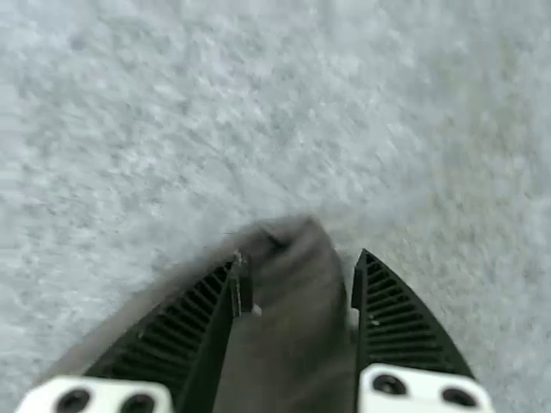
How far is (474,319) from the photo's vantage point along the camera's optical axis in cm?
16.7

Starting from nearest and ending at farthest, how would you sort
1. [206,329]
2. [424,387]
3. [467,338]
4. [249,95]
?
[424,387] < [206,329] < [249,95] < [467,338]

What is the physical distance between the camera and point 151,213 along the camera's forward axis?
134mm

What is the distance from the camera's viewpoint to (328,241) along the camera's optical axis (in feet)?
0.469

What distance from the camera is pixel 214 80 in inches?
4.81

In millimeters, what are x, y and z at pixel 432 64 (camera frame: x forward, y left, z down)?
(129, -55, -45)

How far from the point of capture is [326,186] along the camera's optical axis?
139mm

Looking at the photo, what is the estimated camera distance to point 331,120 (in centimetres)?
13.1

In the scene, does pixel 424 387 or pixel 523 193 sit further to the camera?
pixel 523 193

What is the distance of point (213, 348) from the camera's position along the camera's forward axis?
98 mm

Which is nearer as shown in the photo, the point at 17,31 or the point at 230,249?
the point at 17,31

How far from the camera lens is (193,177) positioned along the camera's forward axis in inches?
5.18

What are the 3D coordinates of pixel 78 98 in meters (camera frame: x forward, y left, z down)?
(0.119, 0.056, -0.031)

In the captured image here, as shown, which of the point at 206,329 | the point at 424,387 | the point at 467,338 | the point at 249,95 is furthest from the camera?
the point at 467,338

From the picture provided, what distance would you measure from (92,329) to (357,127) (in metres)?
0.120

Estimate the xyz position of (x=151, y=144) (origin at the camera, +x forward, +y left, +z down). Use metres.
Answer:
(0.126, 0.037, -0.019)

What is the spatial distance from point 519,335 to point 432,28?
0.137m

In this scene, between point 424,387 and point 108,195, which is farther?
point 108,195

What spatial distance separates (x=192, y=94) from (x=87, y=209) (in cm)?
5.2

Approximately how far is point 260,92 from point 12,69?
73 mm

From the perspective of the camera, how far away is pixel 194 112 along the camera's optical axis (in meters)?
0.124

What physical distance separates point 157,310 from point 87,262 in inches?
1.97

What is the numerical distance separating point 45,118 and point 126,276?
5.9 centimetres
